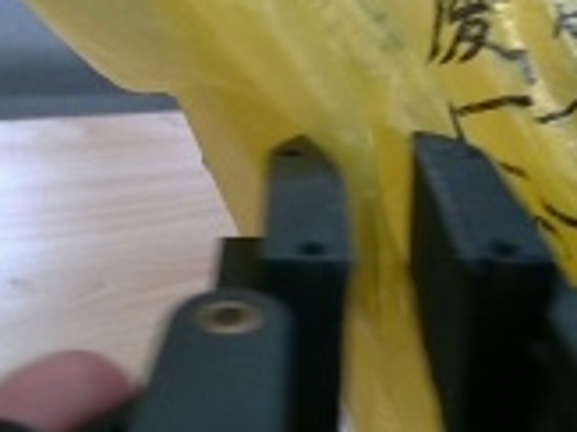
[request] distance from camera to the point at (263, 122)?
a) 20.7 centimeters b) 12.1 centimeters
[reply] b
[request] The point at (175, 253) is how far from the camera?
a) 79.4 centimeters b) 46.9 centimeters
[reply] b
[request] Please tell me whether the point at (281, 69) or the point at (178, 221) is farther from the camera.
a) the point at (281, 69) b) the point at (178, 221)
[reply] b
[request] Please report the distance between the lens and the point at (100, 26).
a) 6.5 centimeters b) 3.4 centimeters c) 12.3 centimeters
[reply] c
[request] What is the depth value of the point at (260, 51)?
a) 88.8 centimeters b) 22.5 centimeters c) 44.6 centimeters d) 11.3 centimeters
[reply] d
